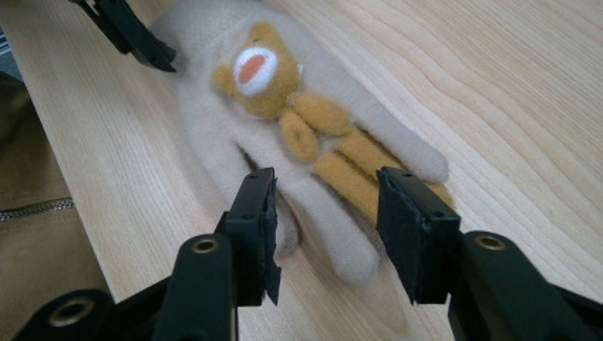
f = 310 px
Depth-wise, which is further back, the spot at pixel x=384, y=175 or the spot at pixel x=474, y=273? The spot at pixel x=384, y=175
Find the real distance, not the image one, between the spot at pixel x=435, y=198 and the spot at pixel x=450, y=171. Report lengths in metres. 0.112 m
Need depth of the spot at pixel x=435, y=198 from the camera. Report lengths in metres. 0.080 m
